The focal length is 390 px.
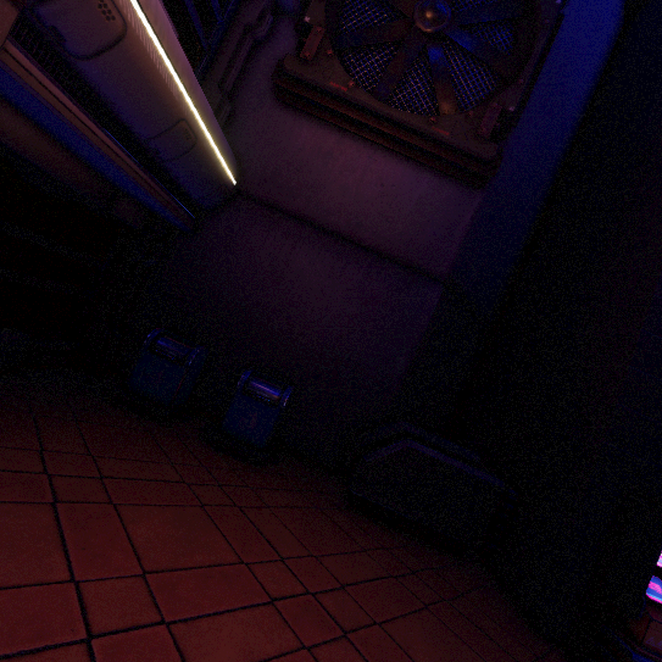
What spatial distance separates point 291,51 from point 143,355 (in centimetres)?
639

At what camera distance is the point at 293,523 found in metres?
4.45

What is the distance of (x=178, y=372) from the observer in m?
6.20

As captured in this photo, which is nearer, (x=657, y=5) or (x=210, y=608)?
(x=210, y=608)

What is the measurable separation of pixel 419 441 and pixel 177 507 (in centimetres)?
362

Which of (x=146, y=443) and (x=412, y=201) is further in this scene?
(x=412, y=201)

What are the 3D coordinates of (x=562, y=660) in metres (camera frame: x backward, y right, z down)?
(-4.03, 2.44, 3.47)

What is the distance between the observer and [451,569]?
5088 mm

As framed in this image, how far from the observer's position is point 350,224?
7476mm

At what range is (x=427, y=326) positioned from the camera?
738 centimetres

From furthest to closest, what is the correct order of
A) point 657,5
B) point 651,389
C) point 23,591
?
point 657,5, point 651,389, point 23,591

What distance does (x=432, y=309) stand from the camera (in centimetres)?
738

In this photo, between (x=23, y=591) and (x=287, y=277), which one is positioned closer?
(x=23, y=591)

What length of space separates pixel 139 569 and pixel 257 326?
4938mm

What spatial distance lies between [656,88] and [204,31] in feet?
26.6

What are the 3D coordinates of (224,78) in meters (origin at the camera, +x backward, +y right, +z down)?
(-7.22, -1.93, -4.60)

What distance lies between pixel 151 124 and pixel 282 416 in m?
4.52

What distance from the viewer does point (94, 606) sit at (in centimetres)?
231

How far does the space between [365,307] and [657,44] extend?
7.93 m

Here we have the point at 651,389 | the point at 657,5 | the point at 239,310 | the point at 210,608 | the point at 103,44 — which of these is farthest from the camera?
the point at 657,5

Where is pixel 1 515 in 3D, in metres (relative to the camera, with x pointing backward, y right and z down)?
(-2.70, -2.28, 1.28)

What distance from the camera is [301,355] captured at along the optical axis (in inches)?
288

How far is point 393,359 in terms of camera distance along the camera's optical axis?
7315 mm
